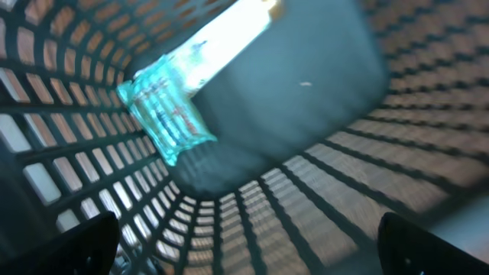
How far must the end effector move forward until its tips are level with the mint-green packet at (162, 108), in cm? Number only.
22.9
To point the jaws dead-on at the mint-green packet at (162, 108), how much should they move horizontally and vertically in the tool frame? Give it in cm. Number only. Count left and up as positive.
10.5, -3.2
